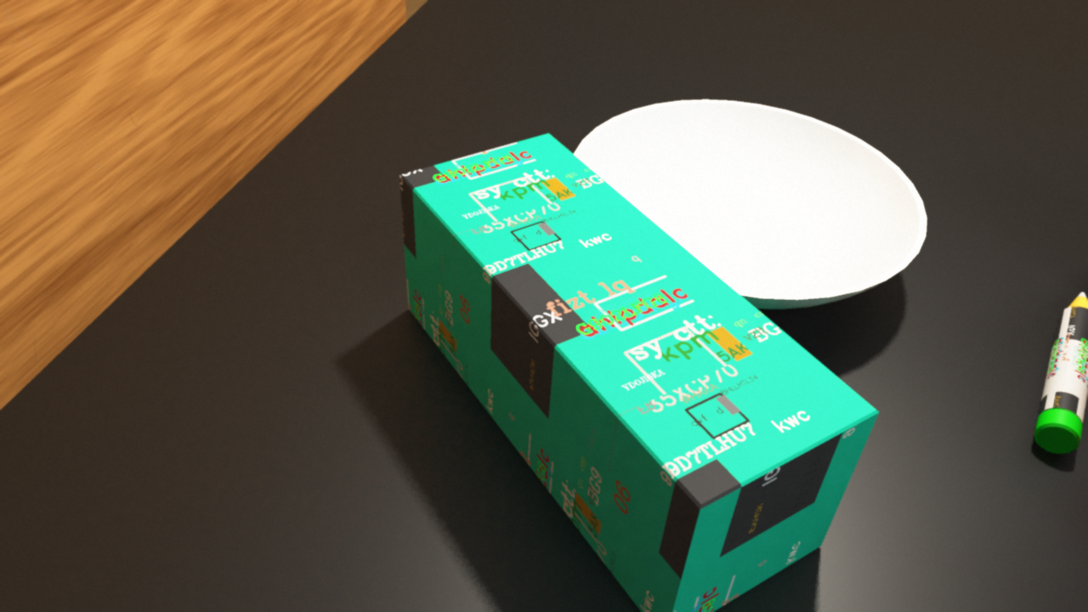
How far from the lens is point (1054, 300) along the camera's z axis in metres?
0.436

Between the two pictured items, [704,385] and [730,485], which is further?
[704,385]

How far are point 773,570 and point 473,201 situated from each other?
0.569 feet

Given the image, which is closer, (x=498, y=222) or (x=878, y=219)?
(x=498, y=222)

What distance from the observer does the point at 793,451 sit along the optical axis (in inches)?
10.25

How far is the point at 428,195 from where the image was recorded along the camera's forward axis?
35.0 centimetres

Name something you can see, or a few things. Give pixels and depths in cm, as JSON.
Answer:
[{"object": "marker", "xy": [1066, 382], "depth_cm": 37.0}, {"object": "box", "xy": [628, 375], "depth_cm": 28.1}]

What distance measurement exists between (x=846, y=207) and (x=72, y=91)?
45.8 cm

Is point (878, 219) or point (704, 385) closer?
point (704, 385)

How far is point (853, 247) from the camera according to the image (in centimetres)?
44.2

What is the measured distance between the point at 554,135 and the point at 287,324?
210 mm

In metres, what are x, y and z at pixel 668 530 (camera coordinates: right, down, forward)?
(0.037, 0.066, 0.264)

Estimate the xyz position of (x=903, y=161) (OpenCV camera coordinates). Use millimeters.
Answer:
(212, -85, 528)

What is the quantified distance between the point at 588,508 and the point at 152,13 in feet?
1.582

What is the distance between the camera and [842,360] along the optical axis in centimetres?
39.6

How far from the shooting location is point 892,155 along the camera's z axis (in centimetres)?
53.2

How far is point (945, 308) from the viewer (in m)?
0.427

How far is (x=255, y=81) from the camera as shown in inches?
29.07
